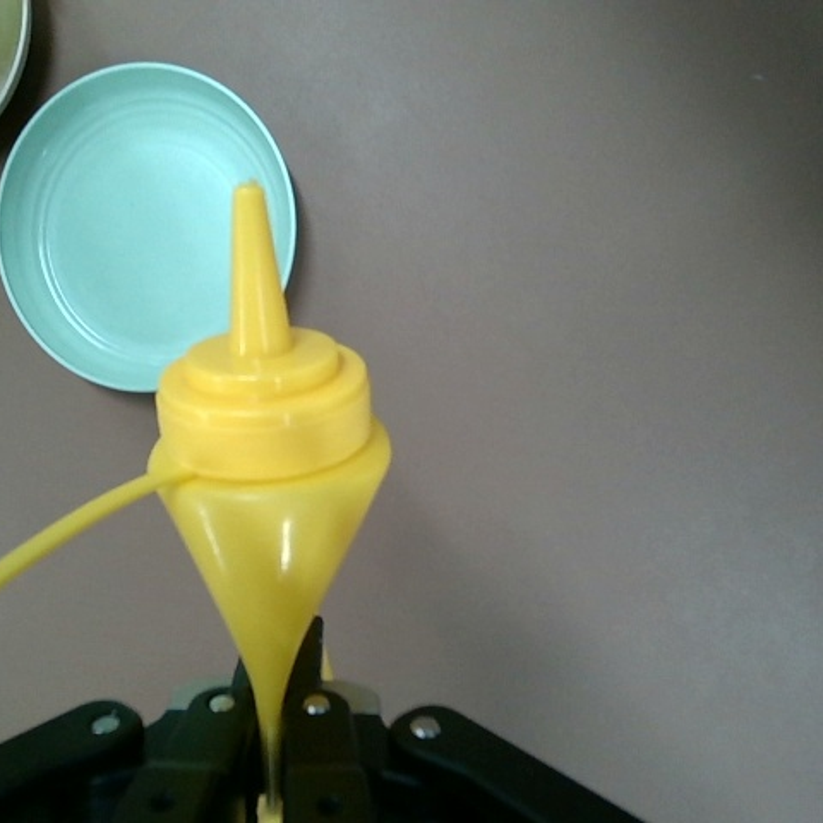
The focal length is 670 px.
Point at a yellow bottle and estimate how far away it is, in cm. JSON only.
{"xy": [266, 419], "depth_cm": 10.1}
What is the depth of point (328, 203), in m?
0.41
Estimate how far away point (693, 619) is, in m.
0.40
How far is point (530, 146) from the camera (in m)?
0.39
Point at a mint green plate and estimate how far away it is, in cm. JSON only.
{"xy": [120, 175], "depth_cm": 42.7}
